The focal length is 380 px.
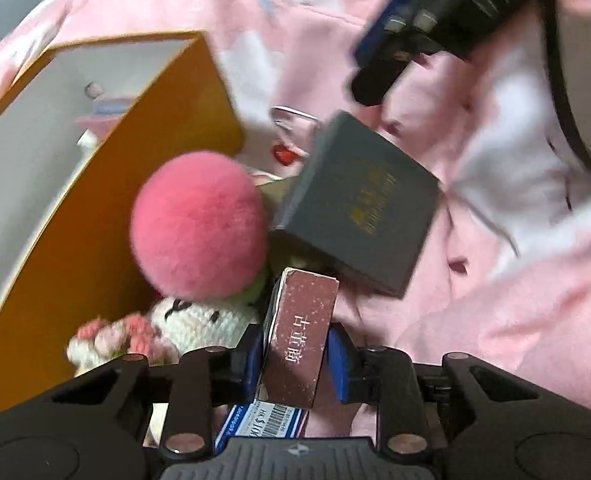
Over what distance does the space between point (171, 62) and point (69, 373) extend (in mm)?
218

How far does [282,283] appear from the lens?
15.3 cm

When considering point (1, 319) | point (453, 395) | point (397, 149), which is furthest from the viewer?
point (397, 149)

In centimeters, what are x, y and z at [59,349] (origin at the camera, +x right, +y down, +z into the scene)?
(-14.7, 6.8, 19.5)

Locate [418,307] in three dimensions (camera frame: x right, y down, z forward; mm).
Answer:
(66, 36, 195)

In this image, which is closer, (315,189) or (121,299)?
(315,189)

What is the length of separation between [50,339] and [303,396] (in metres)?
0.16

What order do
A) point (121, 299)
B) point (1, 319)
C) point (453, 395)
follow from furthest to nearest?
point (121, 299), point (1, 319), point (453, 395)

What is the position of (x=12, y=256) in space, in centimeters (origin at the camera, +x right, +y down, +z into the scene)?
(-30.2, 1.6, 32.2)

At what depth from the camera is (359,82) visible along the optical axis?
148 mm

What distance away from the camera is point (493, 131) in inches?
7.60

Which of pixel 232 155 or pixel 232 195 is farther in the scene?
pixel 232 155

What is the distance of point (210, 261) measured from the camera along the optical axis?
18.9cm

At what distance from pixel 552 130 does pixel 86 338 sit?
0.26 m

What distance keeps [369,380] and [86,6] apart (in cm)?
103.6

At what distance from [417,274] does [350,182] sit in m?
0.06

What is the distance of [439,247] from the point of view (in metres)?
0.21

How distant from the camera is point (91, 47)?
29.5 centimetres

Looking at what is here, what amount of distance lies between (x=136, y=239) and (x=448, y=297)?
6.45 inches

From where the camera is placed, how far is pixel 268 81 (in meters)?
0.32

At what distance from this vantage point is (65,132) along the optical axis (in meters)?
0.37

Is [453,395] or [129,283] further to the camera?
[129,283]

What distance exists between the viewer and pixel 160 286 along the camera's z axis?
0.19 m
